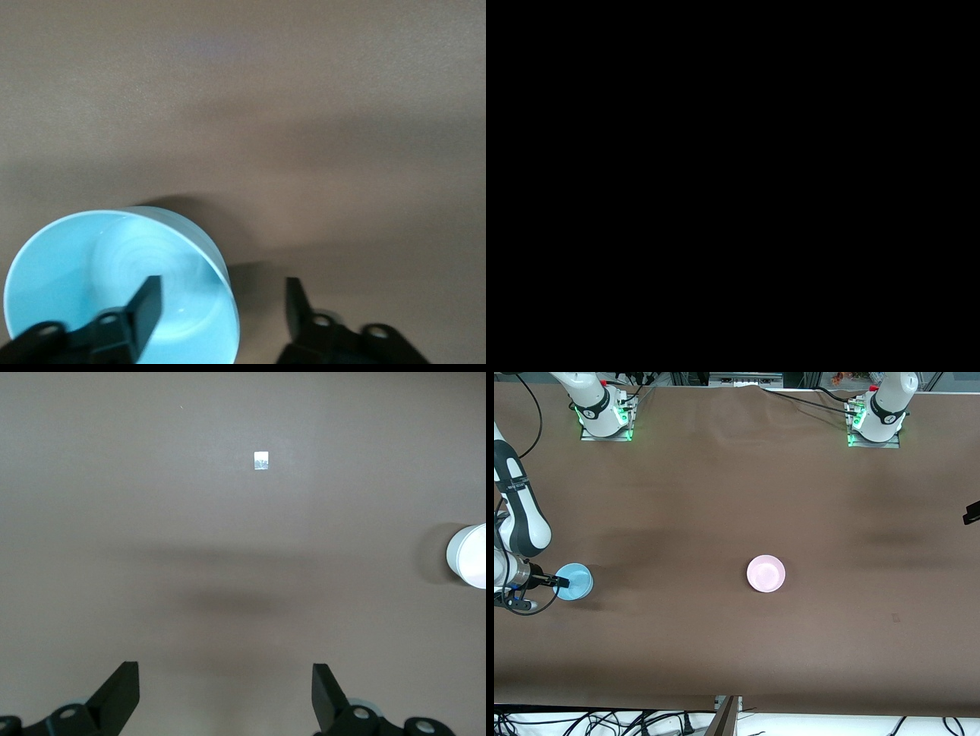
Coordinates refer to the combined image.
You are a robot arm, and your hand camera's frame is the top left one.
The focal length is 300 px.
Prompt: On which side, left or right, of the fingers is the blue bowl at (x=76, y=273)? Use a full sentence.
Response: The blue bowl at (x=76, y=273) lies to the gripper's left.

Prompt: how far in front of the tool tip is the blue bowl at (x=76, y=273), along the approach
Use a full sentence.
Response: The along-axis distance from the fingertips to the blue bowl at (x=76, y=273) works out to 0.5 in.

